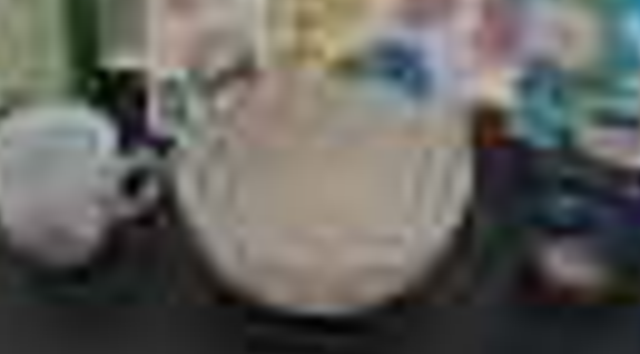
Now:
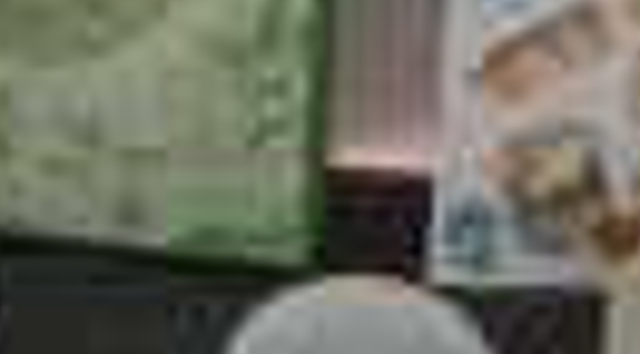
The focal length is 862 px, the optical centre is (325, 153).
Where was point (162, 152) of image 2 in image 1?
out of view
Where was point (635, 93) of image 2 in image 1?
[268, 11]
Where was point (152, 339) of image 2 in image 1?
out of view
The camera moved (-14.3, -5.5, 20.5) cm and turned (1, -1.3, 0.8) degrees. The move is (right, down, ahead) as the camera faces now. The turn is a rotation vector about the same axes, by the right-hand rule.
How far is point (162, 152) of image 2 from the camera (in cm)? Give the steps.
Same point in image 1: out of view, so can't triangulate
Estimated depth ≈ 32.2 cm
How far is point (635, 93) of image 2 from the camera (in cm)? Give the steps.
Same point in image 1: (268, 11)
Lens distortion: too large to triangulate
Estimated depth ≈ 31.9 cm
